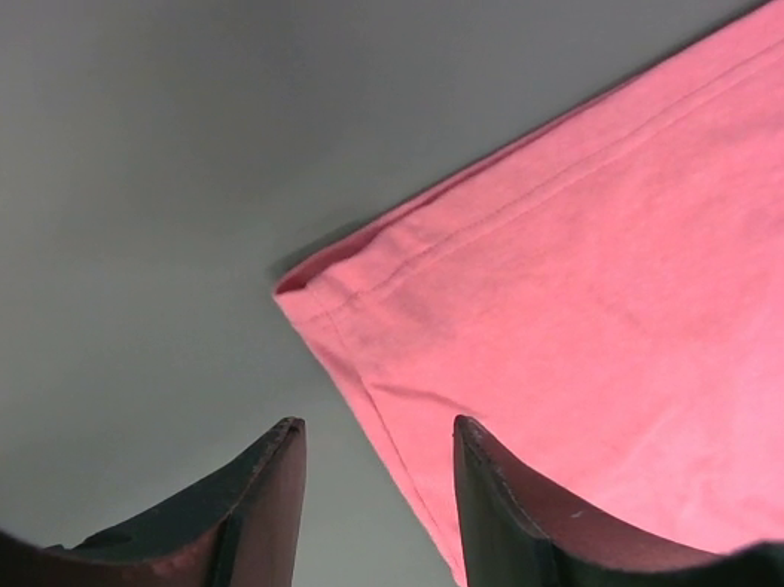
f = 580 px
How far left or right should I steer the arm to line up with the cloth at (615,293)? 9.2 centimetres to the right
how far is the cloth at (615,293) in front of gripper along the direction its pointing 8.2 centimetres
